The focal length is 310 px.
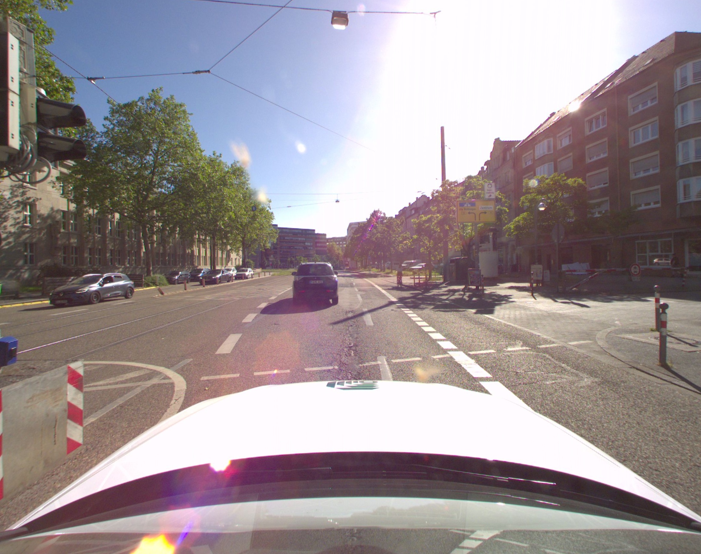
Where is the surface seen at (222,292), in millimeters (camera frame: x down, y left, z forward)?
(957, 7985, 19461)

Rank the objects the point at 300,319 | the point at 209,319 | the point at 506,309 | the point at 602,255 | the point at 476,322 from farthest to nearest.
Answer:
the point at 602,255, the point at 506,309, the point at 209,319, the point at 300,319, the point at 476,322

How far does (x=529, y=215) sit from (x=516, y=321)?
1562cm

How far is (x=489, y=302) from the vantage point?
12.5 meters

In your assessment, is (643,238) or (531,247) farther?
(531,247)

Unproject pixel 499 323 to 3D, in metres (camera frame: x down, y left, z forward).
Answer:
(1.13, -3.74, 7.94)

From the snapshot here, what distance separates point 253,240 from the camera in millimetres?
60908

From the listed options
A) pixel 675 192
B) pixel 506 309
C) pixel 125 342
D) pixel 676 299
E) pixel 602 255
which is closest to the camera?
pixel 125 342

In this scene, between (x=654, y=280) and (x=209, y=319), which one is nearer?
(x=209, y=319)

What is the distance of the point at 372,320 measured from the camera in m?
8.62

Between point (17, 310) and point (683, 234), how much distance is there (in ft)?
130

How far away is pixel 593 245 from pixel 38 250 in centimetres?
5177

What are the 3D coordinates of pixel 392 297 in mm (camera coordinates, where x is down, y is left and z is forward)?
(936, -1989, 15010)

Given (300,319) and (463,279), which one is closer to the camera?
(300,319)

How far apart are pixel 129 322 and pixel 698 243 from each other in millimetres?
41882

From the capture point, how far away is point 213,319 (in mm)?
9153

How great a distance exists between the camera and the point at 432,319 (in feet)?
28.4

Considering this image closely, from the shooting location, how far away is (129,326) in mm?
8719

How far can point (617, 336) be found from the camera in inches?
246

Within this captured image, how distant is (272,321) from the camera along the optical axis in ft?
28.2

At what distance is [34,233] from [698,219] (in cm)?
5324

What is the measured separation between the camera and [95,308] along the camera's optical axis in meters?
13.0

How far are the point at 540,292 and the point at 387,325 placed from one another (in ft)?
36.2
